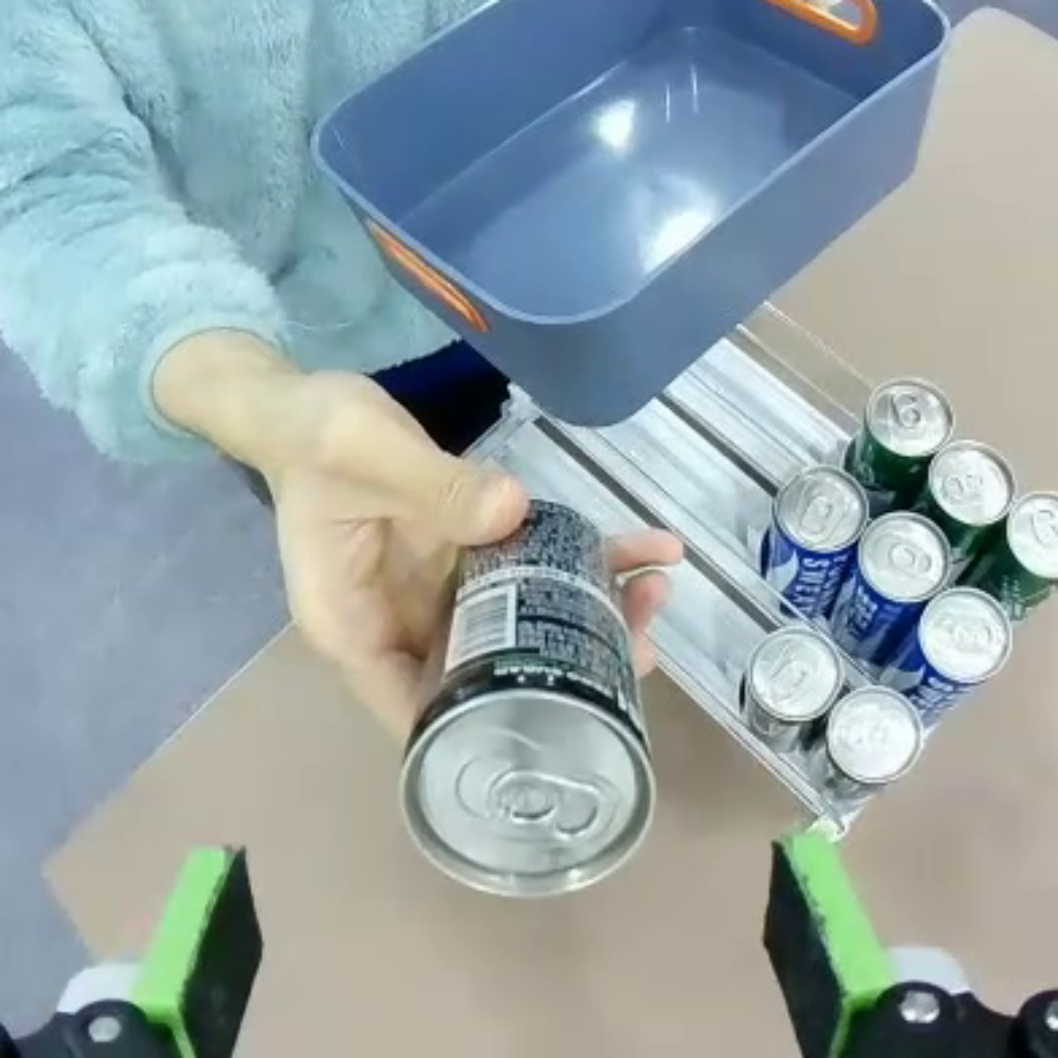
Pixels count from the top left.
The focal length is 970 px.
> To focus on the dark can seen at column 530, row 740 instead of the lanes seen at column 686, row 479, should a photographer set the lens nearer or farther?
Nearer
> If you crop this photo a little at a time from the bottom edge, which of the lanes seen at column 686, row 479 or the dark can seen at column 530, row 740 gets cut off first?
The dark can
